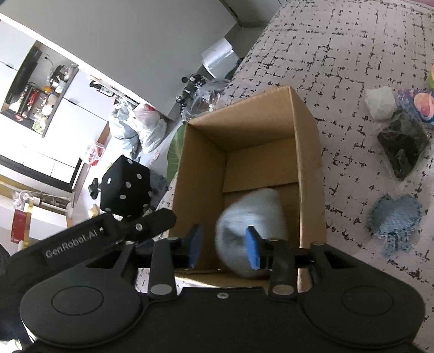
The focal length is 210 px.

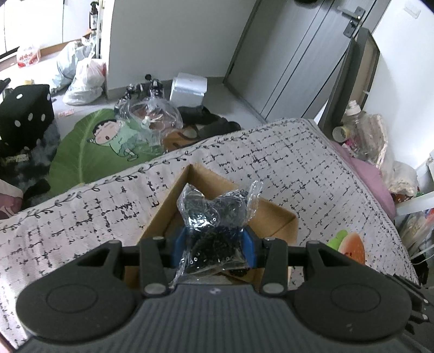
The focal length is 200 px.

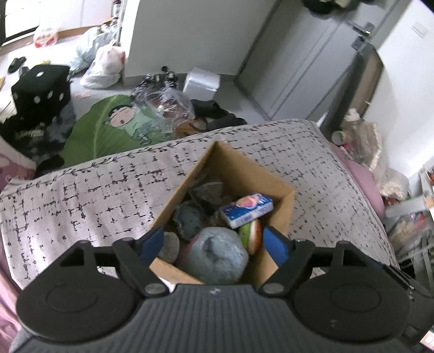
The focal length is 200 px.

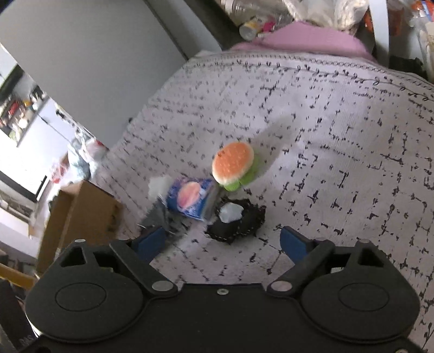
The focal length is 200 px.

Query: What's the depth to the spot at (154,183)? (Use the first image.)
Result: about 118.5cm
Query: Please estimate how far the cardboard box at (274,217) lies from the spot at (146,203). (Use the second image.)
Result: about 17.6cm
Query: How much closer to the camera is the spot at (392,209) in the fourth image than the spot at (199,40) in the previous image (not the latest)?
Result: 91.0cm
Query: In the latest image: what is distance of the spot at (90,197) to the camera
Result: about 27.3cm
